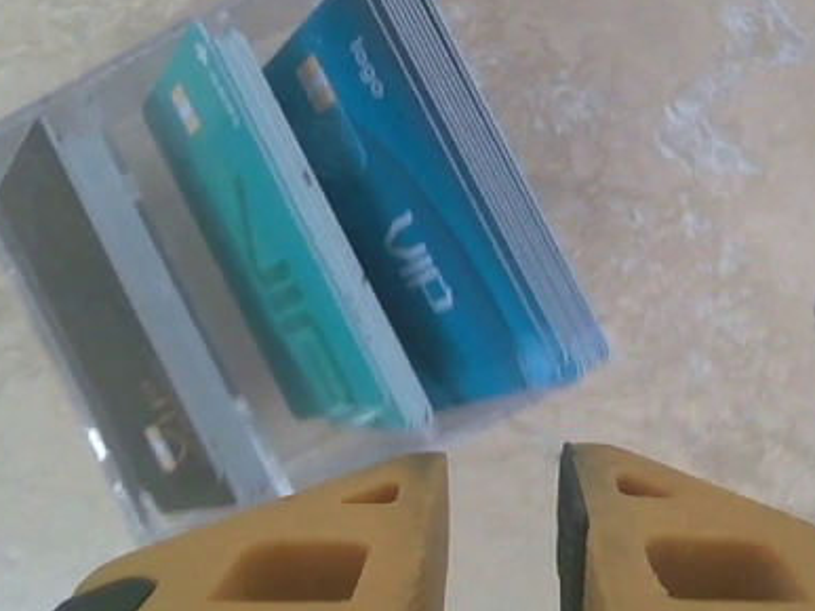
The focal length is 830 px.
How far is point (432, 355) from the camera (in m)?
0.18
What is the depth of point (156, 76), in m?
0.18
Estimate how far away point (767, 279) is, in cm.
23.7
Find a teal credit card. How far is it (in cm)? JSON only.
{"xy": [245, 180], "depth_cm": 17.1}
